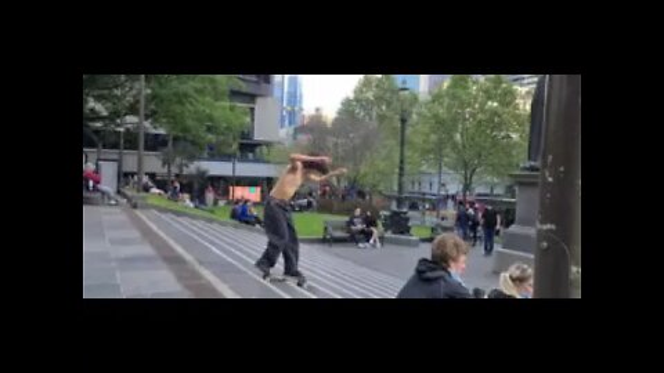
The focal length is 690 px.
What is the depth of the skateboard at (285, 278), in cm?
498.4
